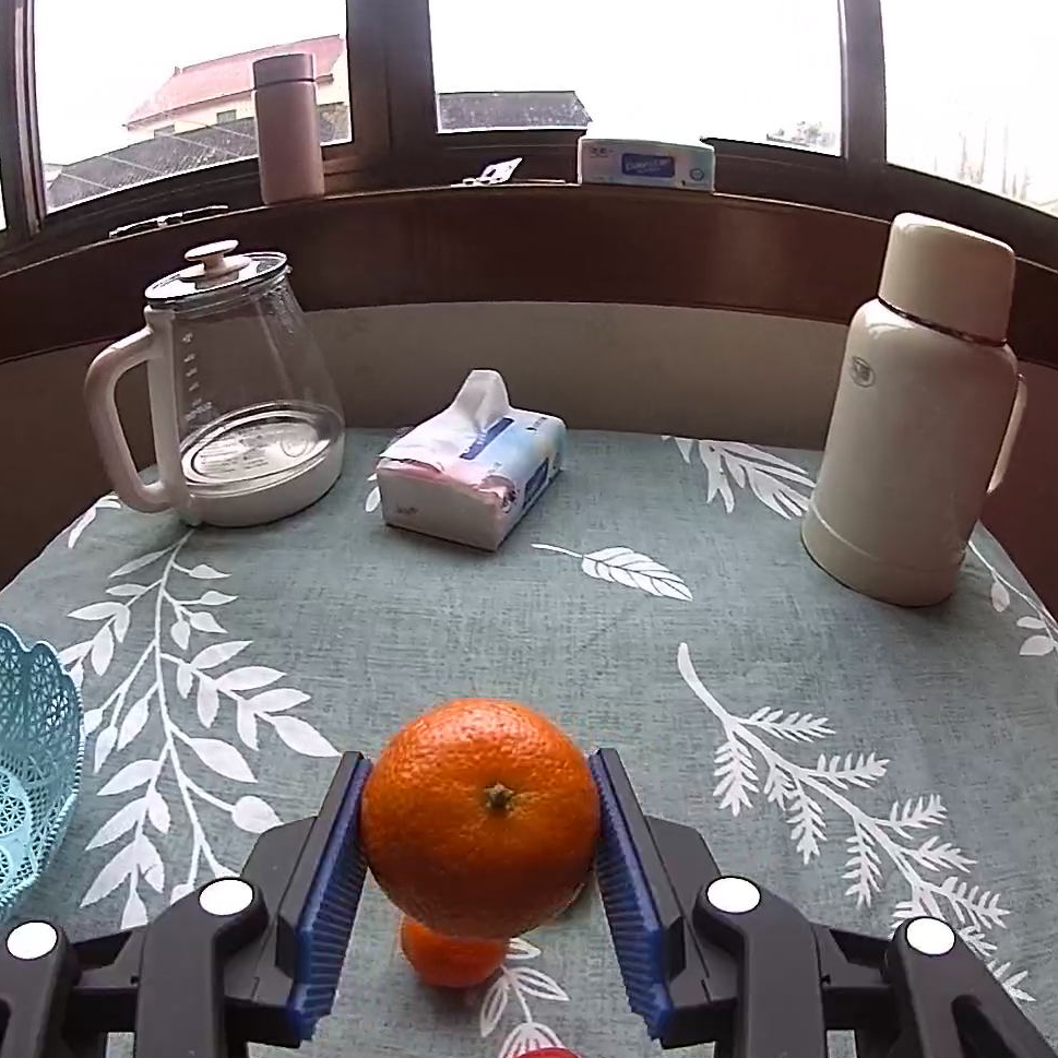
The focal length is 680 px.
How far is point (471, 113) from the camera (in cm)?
62.3
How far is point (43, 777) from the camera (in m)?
0.291
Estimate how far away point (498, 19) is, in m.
0.550
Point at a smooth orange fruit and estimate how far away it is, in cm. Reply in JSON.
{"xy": [476, 810], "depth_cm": 9.4}
